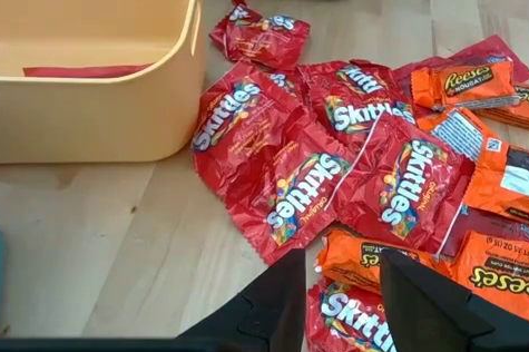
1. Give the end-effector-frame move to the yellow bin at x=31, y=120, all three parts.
15.5cm to the left; 3.3cm up; 8.8cm forward
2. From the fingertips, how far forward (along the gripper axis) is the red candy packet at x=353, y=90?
About 16.7cm
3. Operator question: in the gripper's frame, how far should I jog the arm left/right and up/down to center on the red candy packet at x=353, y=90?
1.5cm to the right; 4.4cm up
